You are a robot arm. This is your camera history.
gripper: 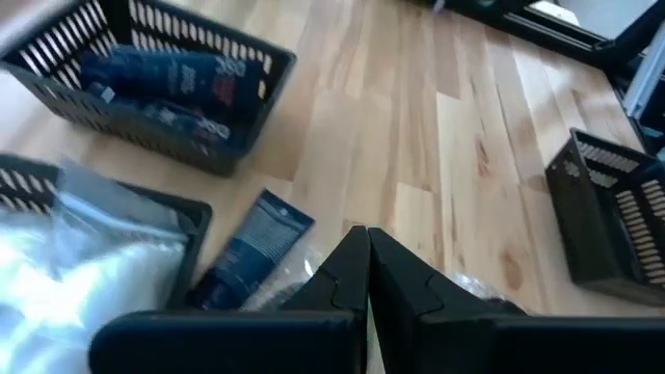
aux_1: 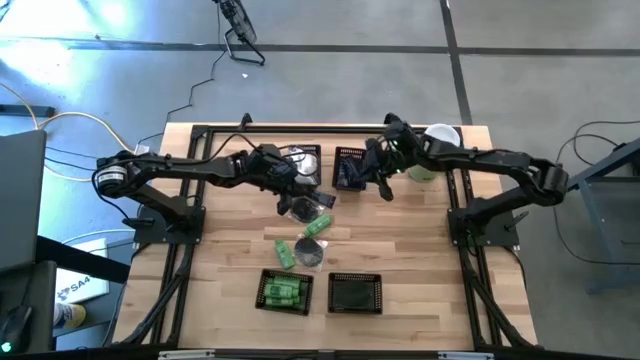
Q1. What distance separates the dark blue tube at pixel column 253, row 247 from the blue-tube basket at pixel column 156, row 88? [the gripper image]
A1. ~13.1 cm

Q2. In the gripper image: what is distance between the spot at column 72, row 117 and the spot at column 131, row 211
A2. ~14.0 cm

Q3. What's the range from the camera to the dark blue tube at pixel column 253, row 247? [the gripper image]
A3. ~20.9 cm

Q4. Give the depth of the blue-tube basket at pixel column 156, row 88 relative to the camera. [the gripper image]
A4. ~23.2 cm

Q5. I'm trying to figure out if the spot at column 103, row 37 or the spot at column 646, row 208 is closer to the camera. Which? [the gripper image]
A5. the spot at column 103, row 37

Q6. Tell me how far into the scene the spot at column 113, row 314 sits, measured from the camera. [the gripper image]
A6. ~12.1 cm

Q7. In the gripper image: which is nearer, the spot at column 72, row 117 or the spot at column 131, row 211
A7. the spot at column 131, row 211

